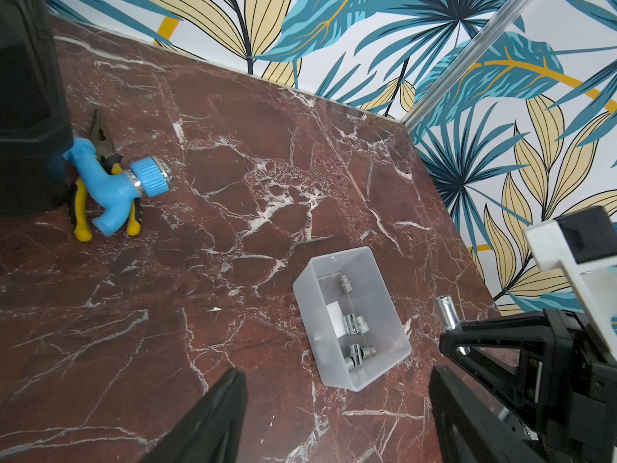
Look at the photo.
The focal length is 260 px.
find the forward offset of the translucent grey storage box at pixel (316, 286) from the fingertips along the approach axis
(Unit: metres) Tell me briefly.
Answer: Looks like 0.180 meters.
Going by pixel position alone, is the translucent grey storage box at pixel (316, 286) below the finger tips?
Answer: No.
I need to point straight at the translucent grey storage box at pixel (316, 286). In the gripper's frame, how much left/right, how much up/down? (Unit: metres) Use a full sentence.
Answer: It's 0.024 meters to the left and 0.103 meters down in the gripper's frame.
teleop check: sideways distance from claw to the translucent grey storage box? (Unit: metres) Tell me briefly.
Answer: It comes to 0.024 meters to the left.
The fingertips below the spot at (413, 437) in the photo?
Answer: No.
